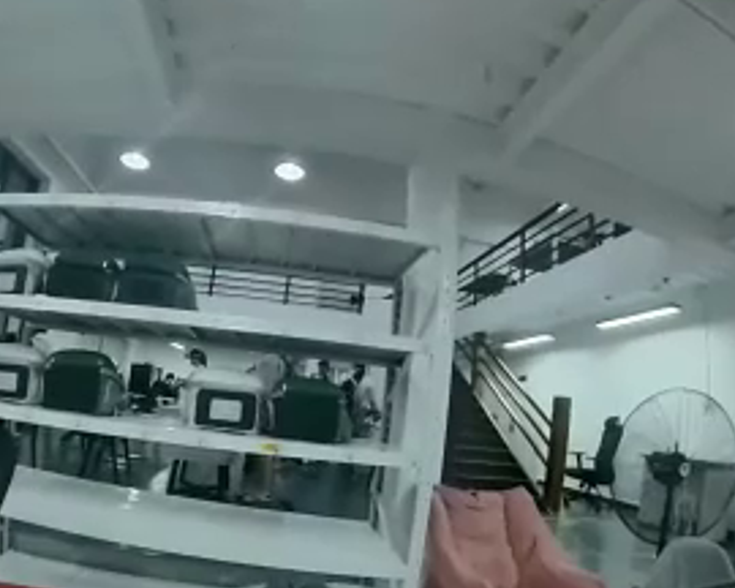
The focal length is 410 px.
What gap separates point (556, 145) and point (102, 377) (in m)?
2.871

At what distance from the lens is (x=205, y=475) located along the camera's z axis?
9.979 feet

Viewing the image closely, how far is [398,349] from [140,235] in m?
1.237

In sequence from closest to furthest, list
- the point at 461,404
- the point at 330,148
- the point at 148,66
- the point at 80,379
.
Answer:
1. the point at 80,379
2. the point at 148,66
3. the point at 330,148
4. the point at 461,404

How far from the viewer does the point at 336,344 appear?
5.015 ft

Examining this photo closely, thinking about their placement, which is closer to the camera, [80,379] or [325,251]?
[80,379]

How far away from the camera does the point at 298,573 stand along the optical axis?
69.23 inches

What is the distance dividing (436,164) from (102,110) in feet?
6.368

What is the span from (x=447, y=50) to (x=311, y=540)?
7.855 feet

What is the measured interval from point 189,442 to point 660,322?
5.131 meters

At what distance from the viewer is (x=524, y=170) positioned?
2.518 meters

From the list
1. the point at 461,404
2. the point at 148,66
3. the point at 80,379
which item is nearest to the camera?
the point at 80,379

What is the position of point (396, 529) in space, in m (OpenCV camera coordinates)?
(0.151, 0.996, 1.581)

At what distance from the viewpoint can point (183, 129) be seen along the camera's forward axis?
84.28 inches

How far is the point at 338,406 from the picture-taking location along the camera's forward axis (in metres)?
1.519

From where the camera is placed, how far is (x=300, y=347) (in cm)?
174.9

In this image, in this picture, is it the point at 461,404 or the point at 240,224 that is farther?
the point at 461,404

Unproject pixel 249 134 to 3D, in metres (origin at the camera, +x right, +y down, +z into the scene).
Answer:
(-0.623, -0.897, 2.211)

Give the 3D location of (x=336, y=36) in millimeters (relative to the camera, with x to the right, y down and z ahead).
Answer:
(-119, -1292, 1978)

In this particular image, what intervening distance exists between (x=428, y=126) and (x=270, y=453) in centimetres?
202.7

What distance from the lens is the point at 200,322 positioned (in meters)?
1.343

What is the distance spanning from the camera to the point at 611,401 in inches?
190.37

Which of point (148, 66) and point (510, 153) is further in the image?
point (510, 153)
